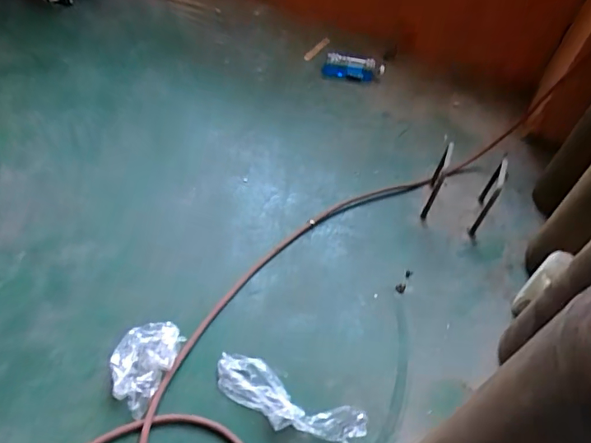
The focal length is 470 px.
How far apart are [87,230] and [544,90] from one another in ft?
6.338

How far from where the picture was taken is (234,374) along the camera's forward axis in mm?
1299

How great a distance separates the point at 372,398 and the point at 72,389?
792 mm

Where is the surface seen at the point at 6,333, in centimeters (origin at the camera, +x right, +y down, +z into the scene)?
(-81.0, 31.6, 130.5)

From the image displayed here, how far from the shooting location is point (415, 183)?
2.027 meters

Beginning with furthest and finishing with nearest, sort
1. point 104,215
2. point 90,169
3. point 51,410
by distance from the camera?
point 90,169 → point 104,215 → point 51,410

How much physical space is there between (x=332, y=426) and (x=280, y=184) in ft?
3.220

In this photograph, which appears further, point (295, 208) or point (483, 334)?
point (295, 208)

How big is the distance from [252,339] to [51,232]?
779mm

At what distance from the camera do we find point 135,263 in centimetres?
153.9

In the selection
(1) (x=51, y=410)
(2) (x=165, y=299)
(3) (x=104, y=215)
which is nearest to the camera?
(1) (x=51, y=410)

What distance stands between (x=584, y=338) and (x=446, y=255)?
1334mm

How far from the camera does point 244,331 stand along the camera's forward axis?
1.438 meters

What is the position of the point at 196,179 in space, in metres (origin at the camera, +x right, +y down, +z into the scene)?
(-0.425, -0.178, 2.002)

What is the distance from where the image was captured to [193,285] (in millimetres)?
1528

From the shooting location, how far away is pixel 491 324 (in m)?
1.537

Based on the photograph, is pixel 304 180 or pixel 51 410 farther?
pixel 304 180

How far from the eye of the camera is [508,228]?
1994 mm

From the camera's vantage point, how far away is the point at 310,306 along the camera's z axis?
151.7cm

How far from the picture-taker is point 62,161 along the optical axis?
71.13 inches

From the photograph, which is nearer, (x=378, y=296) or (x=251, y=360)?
(x=251, y=360)

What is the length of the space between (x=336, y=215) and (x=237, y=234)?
1.246 ft

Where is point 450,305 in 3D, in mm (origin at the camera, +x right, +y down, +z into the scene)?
(510, 277, 1603)
